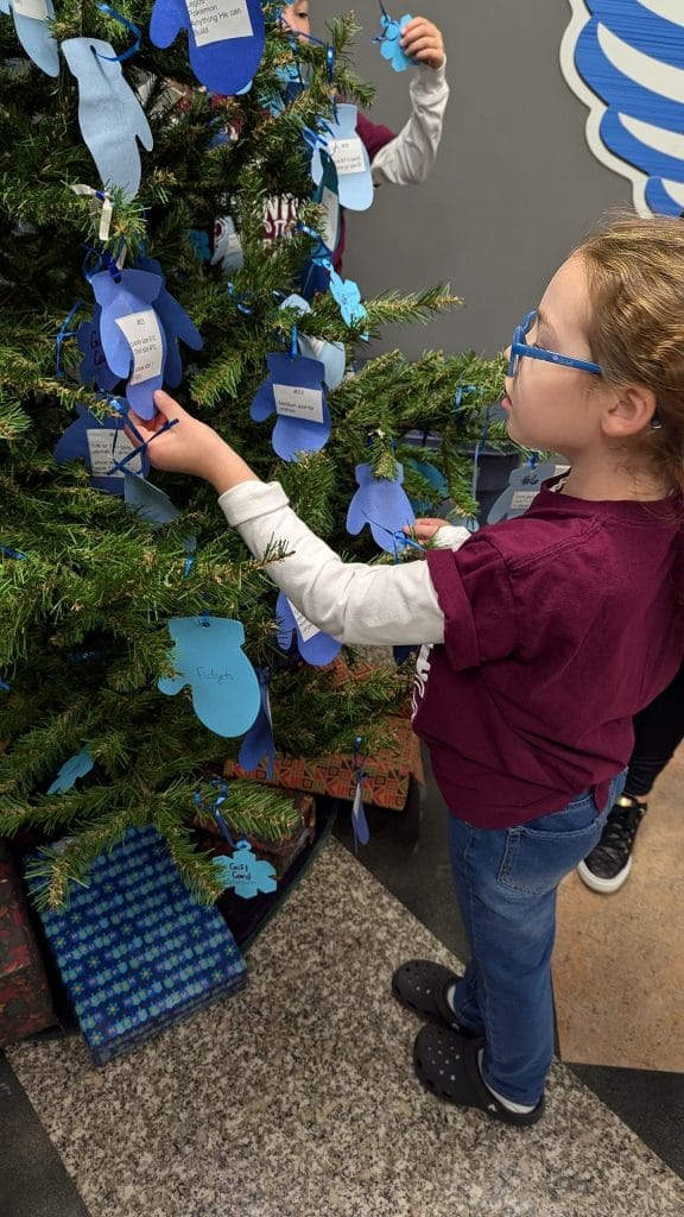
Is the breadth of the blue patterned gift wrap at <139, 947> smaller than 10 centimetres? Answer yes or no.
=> No.
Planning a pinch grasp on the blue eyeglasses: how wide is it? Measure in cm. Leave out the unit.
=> 10.1
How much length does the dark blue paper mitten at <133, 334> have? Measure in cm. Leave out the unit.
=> 14.6
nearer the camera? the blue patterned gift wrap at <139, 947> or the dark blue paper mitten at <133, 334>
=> dark blue paper mitten
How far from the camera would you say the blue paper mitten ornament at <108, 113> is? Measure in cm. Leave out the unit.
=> 83.3
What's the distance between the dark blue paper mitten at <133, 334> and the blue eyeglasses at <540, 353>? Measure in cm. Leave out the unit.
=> 41.0
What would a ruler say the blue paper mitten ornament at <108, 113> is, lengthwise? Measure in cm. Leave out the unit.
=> 15.2
